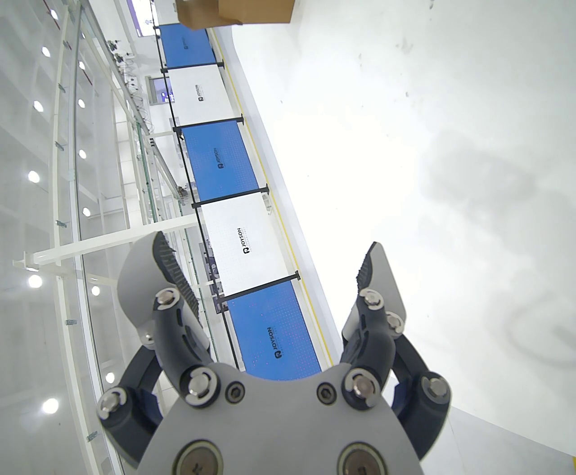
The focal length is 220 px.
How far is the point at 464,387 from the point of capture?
0.681 feet

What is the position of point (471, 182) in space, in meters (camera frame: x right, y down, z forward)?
(0.150, -0.048, 0.162)

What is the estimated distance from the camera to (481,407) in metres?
0.193

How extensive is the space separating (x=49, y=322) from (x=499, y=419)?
5.280 meters

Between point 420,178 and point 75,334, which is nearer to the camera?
point 420,178

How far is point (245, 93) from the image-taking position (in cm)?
314.9

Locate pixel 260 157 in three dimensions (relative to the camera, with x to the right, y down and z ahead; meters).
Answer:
(-0.304, -1.304, 3.257)

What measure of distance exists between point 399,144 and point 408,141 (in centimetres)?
1.1

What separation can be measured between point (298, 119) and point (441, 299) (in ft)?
1.239

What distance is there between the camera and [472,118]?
14.8 cm

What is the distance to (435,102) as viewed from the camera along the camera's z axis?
17.0 centimetres

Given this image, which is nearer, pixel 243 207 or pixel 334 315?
pixel 334 315

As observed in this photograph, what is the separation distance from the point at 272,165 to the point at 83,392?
474.2cm

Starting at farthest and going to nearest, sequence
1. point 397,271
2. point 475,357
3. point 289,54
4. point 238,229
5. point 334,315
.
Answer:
point 238,229
point 334,315
point 289,54
point 397,271
point 475,357

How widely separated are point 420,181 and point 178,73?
16.885ft

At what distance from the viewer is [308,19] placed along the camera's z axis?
29.2 cm

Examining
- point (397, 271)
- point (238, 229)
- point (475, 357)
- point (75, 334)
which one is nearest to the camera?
point (475, 357)

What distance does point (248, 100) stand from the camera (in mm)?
3079

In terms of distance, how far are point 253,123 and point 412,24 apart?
3.461 meters

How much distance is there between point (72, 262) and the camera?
3.601m

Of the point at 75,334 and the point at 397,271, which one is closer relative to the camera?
the point at 397,271

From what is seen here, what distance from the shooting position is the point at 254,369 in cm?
259.1

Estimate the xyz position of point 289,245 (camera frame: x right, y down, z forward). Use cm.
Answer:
(12.7, 2.6, 298.1)
